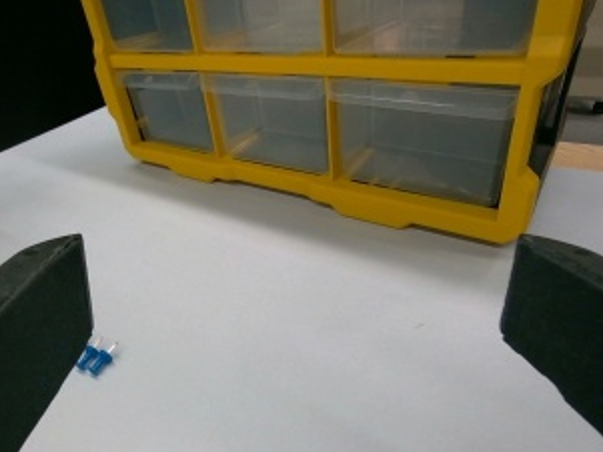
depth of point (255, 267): 31 cm.
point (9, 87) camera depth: 119 cm.
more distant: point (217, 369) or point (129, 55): Point (129, 55).
